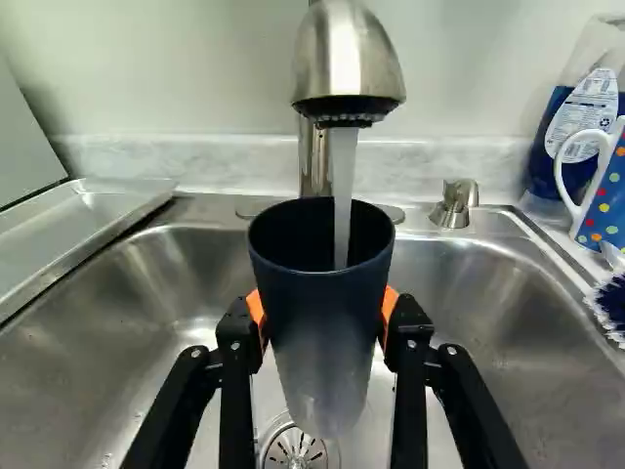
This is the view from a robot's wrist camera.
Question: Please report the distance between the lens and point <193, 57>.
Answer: approx. 34.9 cm

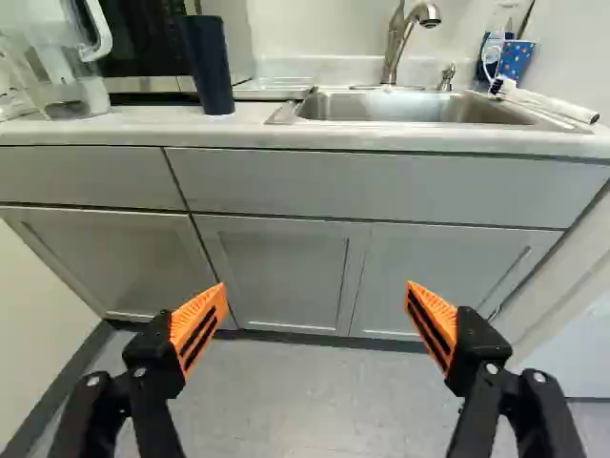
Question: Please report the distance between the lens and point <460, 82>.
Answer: approx. 82.6 cm

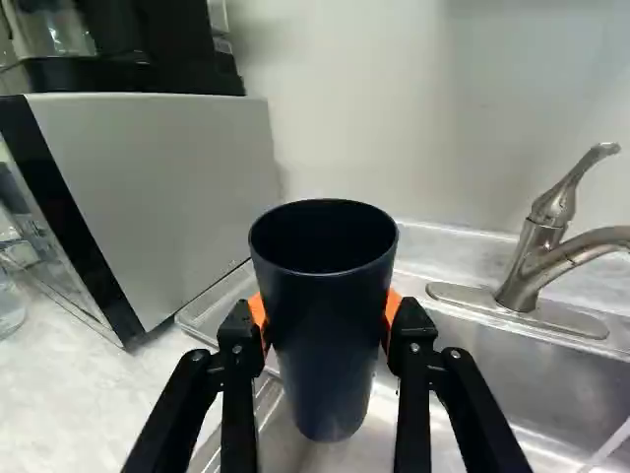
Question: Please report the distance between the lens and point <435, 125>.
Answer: approx. 41.0 cm

